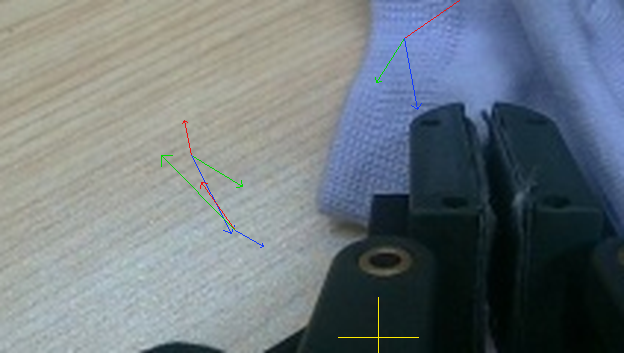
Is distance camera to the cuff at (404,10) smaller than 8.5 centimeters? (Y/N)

N.

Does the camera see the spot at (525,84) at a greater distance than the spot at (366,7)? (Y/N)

N.

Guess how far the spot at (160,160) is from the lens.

12.6 centimeters.

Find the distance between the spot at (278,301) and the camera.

11.1 centimeters.

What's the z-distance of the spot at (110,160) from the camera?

12.8 centimeters.

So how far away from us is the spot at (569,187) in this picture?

7.2 centimeters.

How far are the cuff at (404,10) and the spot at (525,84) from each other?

2.6 centimeters.

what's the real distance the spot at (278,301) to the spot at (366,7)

6.1 centimeters.

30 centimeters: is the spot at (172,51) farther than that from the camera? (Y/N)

N.

